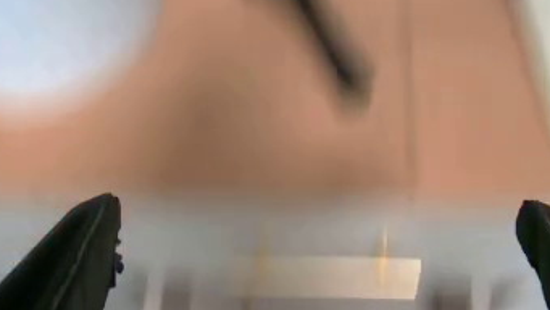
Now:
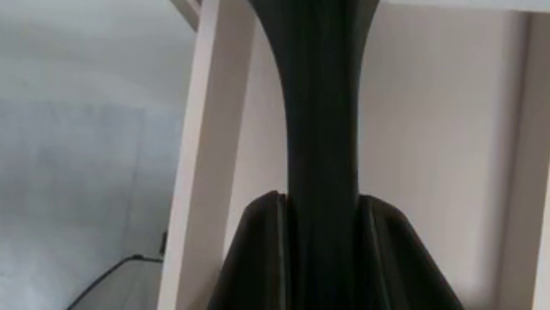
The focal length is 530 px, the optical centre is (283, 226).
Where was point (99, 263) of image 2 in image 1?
out of view
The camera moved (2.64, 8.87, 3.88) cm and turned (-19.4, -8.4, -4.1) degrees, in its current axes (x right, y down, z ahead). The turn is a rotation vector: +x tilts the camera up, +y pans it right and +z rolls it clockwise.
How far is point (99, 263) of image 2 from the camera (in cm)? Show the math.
In image 1: out of view, so can't triangulate
Estimated depth ≈ 102.5 cm
